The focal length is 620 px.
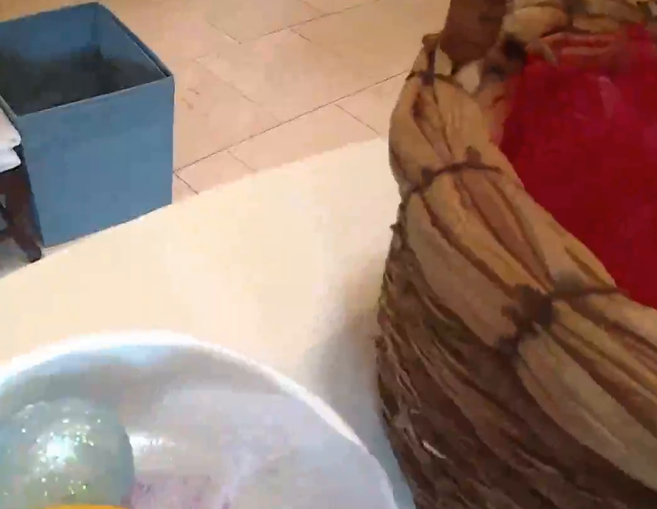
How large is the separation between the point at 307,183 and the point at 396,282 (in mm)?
141

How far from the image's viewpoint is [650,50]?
0.236m

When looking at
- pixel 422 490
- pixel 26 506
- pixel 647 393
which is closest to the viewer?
pixel 647 393

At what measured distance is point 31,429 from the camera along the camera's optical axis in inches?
5.68

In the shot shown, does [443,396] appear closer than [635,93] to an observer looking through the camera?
Yes

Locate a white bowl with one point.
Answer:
(311,468)

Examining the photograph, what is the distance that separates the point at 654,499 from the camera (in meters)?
0.115

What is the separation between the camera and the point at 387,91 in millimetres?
1955

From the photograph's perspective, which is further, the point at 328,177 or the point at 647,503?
the point at 328,177

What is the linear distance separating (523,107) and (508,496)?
0.374 ft

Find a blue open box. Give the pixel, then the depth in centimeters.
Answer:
[84,113], 110.1 centimeters

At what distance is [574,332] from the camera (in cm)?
11.4

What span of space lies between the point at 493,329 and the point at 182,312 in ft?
0.490

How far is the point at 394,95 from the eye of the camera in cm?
194.7

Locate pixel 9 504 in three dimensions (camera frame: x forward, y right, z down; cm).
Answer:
(13.4, -7.8, 6.2)

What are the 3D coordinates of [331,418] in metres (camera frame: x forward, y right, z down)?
(0.167, 0.003, 0.044)

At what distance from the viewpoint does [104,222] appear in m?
1.304

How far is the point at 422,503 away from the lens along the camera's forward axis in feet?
0.653

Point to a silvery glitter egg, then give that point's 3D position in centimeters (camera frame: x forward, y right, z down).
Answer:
[46,458], at (14.0, -7.0, 5.1)

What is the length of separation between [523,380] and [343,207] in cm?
19.4
